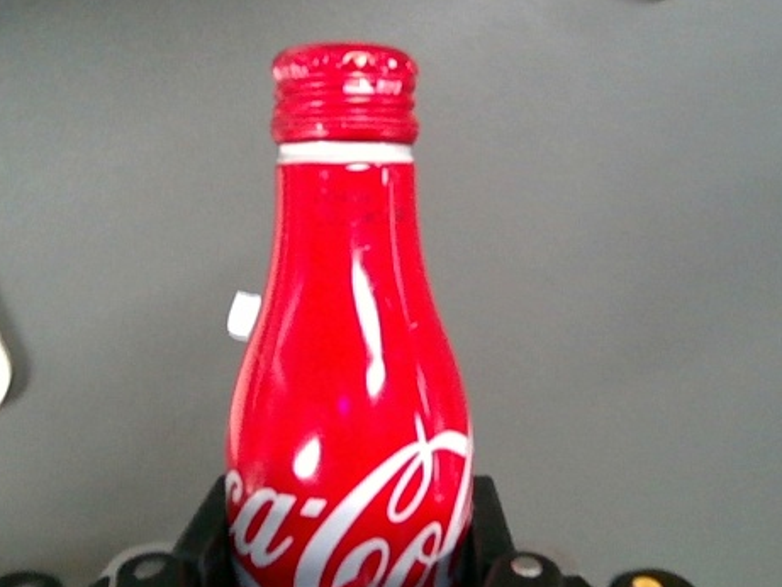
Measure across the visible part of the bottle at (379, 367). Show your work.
Physical span ≈ 4.0 cm
Opposite edges: (241, 367), (455, 367)
Span in pixels = 455 − 241 = 214 px
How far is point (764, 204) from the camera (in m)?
0.491
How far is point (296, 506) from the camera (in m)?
0.112
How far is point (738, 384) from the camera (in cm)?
52.5
